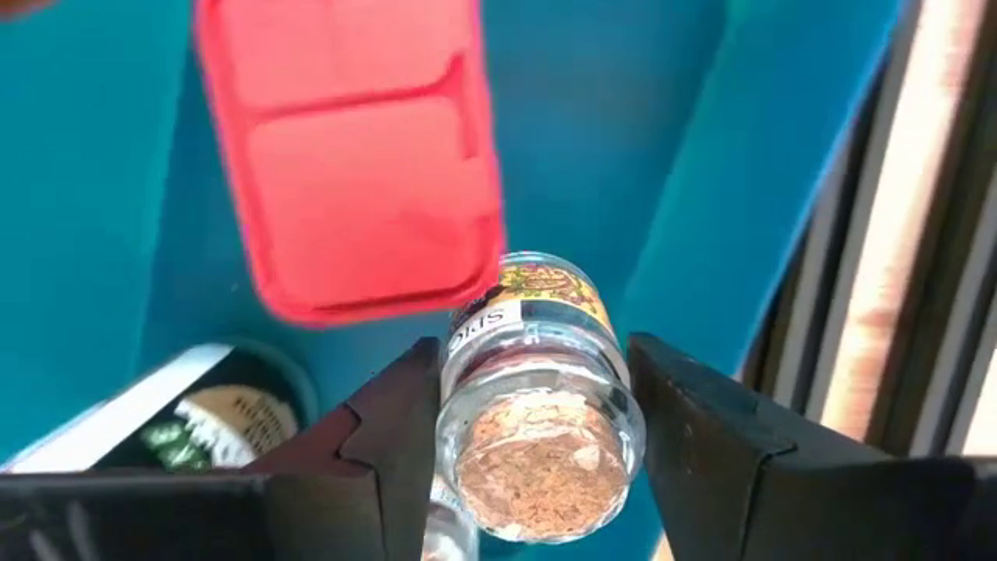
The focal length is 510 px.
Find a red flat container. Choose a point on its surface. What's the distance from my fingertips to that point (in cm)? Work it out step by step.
Where the fingertips would meet: at (545, 364), depth: about 10.9 cm
Red flat container: at (366, 156), depth: about 8.8 cm
Ahead = object depth - fingertip depth = 8.8 - 10.9 = -2.1 cm
Right of the fingertips: about -3.3 cm
Down from the fingertips: about -4.0 cm
Distance = sqrt(ahead^2 + right^2 + down^2) = sqrt((-2.1)^2 + (-3.3)^2 + (-4.0)^2) = 5.6 cm
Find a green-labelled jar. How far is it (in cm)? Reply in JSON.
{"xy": [218, 413], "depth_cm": 14.4}
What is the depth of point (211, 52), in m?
0.08
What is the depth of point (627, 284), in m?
0.18
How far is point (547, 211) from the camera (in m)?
0.18
